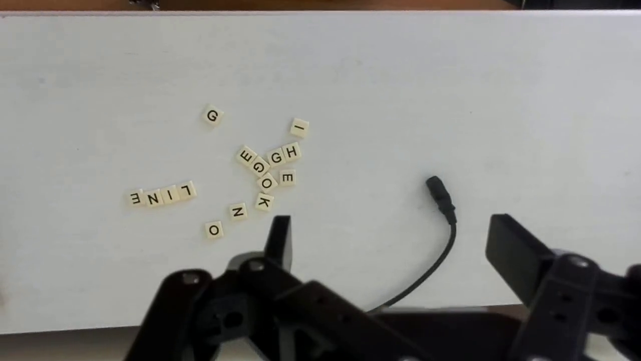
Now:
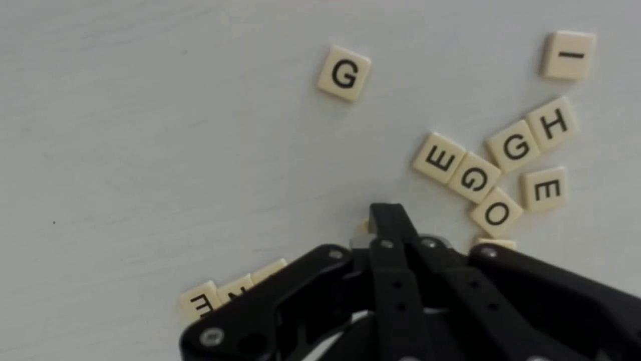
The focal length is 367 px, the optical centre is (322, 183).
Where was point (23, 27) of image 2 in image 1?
[89, 70]
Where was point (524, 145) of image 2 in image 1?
[279, 157]
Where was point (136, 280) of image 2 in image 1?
[108, 182]
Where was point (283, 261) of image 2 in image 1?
[174, 186]
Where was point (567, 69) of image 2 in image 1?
[297, 132]
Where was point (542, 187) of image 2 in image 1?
[285, 176]
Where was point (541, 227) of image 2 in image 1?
[285, 193]
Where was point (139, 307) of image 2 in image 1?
[106, 195]
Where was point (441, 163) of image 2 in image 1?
[246, 158]
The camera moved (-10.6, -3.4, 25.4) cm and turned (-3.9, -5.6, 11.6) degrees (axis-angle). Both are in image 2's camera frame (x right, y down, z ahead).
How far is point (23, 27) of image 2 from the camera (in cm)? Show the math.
In image 1: (89, 70)
Lens distortion: small
Corrected for the turn = (89, 70) rotated by (3.9, 5.6, -11.6) degrees = (113, 94)
Disparity in x = 113 - 23 = 90 px
Pixels from centre = 113 - 322 = -209 px
Depth = (focal length * move right - pixels from centre * move ahead) / disparity = (367 * (-10.6) - (-209) * 25.4) / 90 = (-3890.2 - (-5308.6)) / 90 = 1418.4 / 90 = 15.8 cm
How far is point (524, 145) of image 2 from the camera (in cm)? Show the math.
In image 1: (279, 157)
Lens distortion: small
Corrected for the turn = (279, 157) rotated by (3.9, 5.6, -11.6) degrees = (308, 138)
Disparity in x = 308 - 524 = -216 px
Pixels from centre = 308 - 322 = -14 px
Depth = (focal length * move right - pixels from centre * move ahead) / disparity = (367 * (-10.6) - (-14) * 25.4) / (-216) = (-3890.2 - (-355.6)) / (-216) = -3534.6 / (-216) = 16.4 cm
